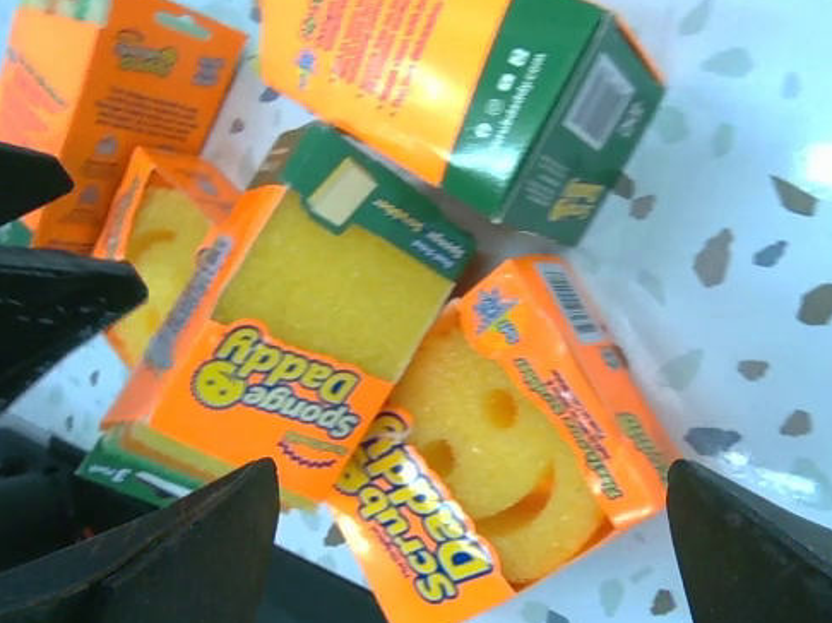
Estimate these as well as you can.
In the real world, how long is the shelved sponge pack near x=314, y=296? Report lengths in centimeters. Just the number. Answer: 12.1
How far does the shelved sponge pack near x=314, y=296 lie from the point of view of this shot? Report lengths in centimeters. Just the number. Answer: 22.7
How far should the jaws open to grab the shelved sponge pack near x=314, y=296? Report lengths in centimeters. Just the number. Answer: 8.1
